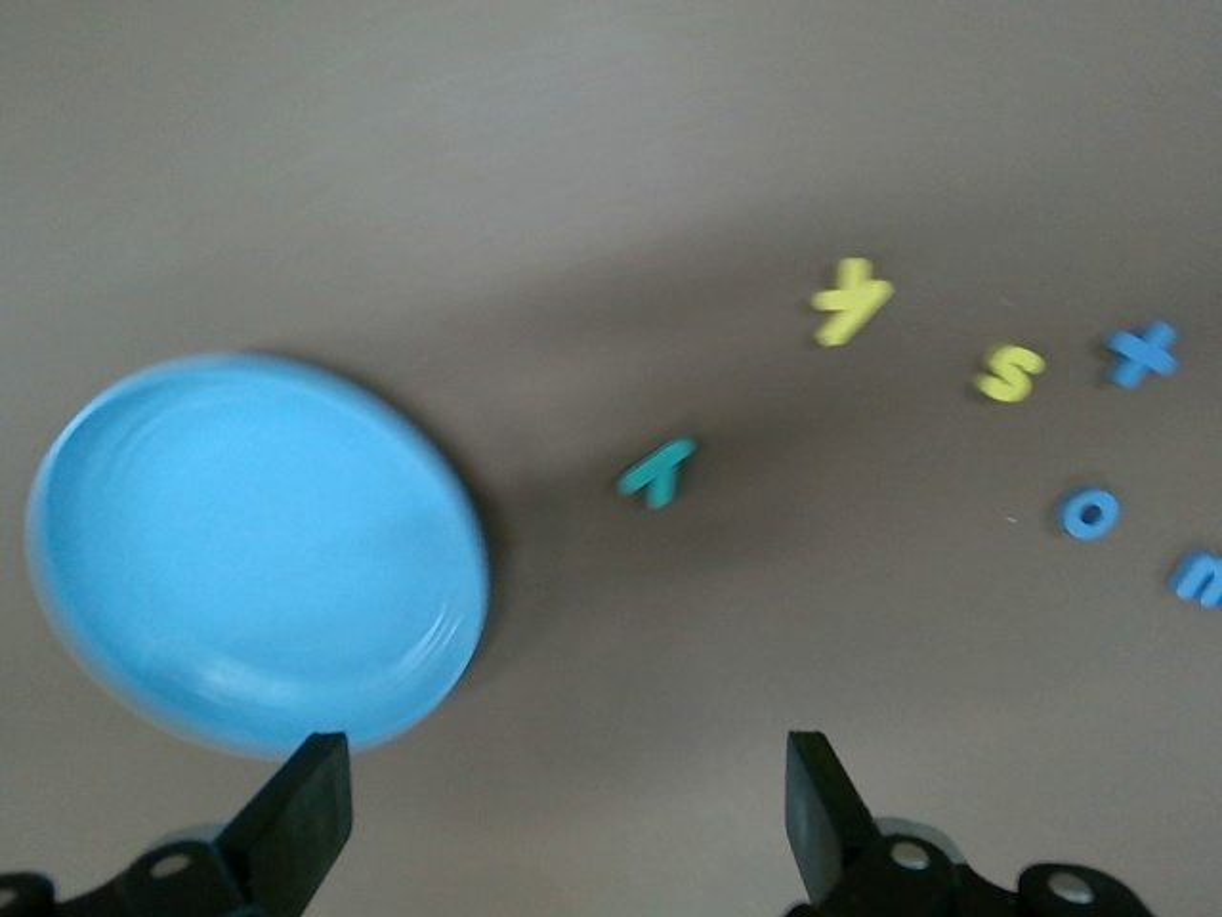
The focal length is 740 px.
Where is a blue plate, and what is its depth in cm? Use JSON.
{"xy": [251, 545], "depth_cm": 34.5}
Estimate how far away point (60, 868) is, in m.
0.421
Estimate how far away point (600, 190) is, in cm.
29.8
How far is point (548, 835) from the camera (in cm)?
41.8
